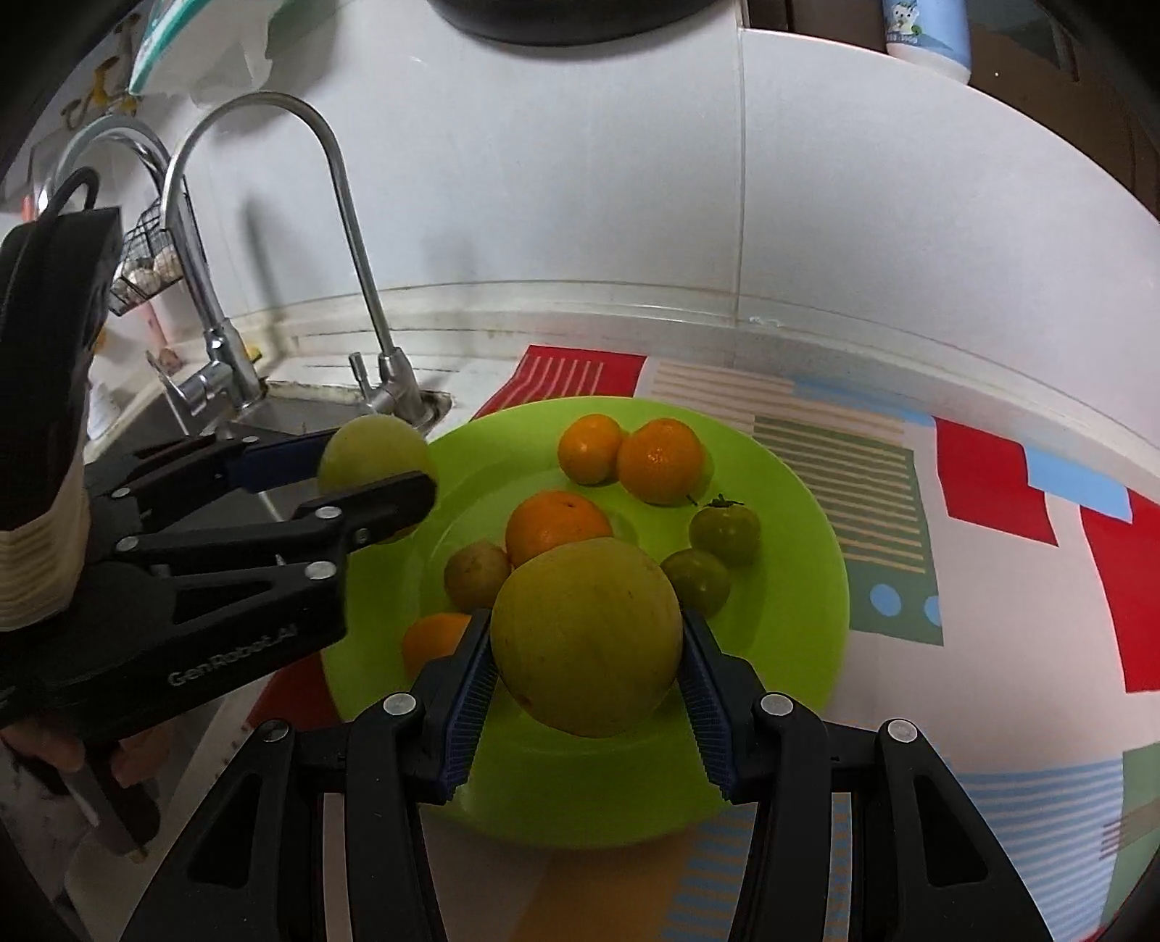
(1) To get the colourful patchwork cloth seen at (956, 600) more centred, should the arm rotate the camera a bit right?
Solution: yes
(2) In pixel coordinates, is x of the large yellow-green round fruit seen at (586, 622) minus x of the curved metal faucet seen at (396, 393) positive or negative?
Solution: positive
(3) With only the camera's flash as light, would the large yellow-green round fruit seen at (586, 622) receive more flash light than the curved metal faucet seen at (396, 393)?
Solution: yes
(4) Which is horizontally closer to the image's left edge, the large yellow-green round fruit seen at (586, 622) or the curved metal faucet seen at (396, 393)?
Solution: the curved metal faucet
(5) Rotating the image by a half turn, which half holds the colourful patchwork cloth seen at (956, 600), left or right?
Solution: left
